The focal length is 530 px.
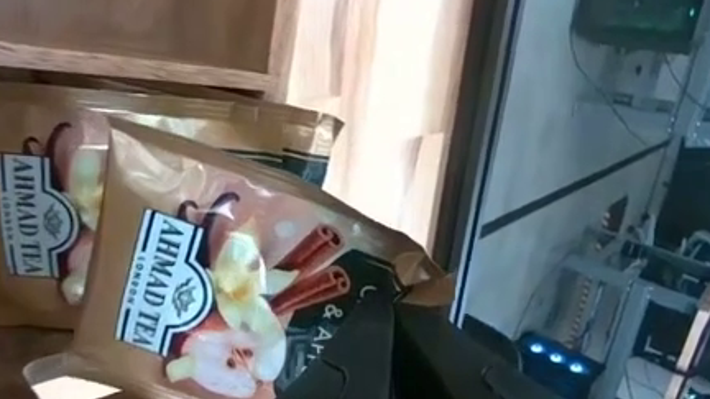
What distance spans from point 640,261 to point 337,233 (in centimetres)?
371.9

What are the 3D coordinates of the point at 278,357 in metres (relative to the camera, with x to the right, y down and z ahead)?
(-0.015, 0.032, 0.106)

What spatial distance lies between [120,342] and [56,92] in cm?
5.4

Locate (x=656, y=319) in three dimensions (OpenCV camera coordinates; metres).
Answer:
(1.650, 0.658, 2.933)

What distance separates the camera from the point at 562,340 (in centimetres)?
355.8

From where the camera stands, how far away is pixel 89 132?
0.113m

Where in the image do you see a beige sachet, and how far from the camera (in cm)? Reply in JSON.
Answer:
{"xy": [214, 306], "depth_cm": 10.6}

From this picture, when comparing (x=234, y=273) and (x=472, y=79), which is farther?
(x=472, y=79)

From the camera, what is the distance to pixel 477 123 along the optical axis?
30.4 cm

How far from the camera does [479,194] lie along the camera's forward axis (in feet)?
1.066

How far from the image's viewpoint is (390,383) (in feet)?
0.224

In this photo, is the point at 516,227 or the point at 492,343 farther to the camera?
the point at 516,227

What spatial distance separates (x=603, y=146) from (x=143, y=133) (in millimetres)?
3648

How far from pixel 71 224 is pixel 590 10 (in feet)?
8.863

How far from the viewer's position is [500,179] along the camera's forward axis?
2417 mm

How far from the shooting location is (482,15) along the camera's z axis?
28.5cm

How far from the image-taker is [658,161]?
3749 mm

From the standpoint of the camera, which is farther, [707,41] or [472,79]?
[707,41]
